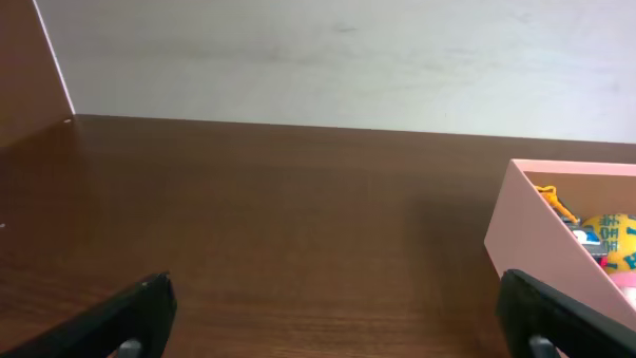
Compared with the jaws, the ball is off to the right.
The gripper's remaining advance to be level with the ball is 159 millimetres.
